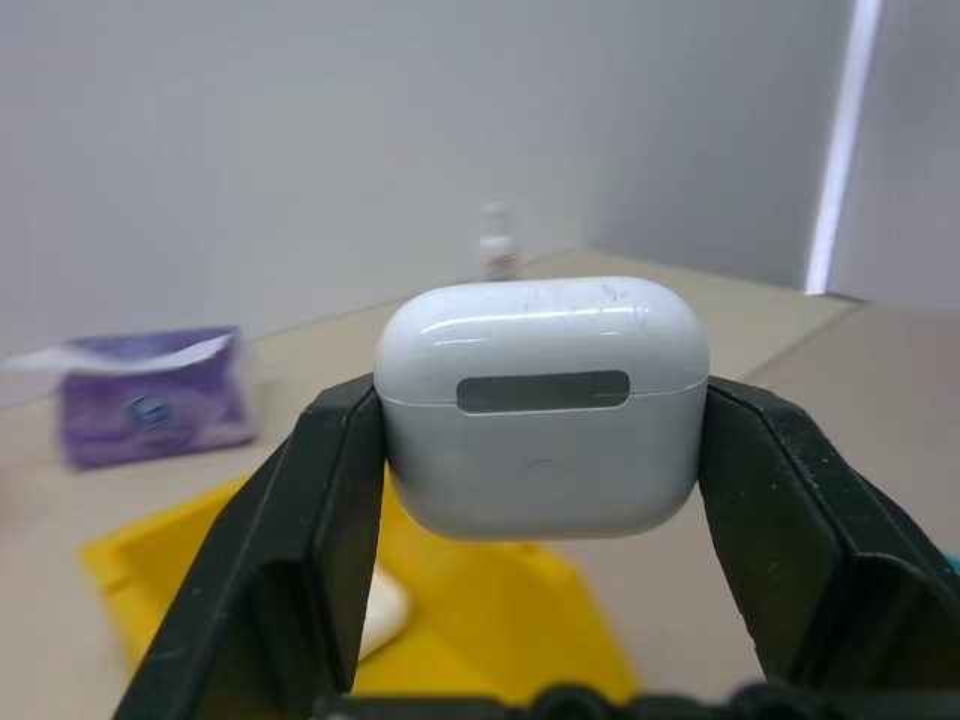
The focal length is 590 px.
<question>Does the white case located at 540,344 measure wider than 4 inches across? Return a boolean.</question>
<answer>false</answer>
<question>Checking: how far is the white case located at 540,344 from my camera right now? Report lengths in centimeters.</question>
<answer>8.2</answer>
